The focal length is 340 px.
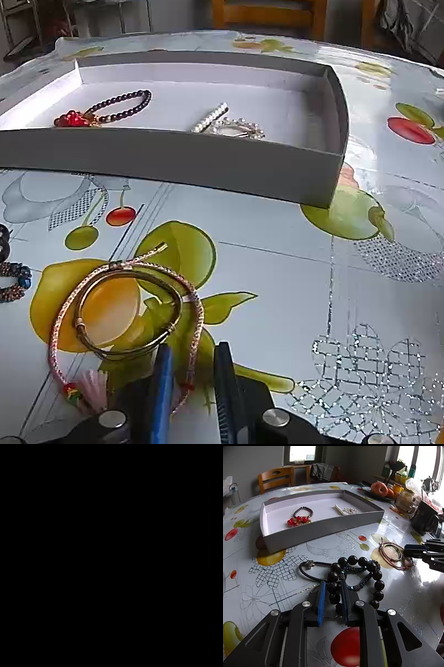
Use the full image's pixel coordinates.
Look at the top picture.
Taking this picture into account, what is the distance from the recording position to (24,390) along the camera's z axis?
11.1cm

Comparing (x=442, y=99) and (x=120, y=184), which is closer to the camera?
(x=120, y=184)

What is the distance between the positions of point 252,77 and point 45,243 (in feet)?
0.868

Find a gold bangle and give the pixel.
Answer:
(129,314)

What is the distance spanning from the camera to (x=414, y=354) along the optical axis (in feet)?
0.412

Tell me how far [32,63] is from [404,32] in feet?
3.436

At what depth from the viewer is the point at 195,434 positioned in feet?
0.339

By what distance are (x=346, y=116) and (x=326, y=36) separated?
113.7cm

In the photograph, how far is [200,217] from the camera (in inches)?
7.47

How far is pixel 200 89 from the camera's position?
33.3cm

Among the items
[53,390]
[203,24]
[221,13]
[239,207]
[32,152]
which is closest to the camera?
[53,390]

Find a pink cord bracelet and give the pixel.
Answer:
(107,330)

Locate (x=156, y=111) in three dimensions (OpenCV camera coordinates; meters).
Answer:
(-0.057, -0.103, 0.295)

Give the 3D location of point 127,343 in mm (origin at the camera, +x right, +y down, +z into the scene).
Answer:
(-39, 50, 131)

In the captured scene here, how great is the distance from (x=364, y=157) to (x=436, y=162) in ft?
0.260

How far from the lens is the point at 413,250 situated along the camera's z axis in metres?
0.173

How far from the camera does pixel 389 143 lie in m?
0.268

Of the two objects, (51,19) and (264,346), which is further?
(51,19)

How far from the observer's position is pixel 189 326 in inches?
5.42

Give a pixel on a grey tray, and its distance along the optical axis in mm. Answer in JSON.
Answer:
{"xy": [172, 163], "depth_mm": 201}
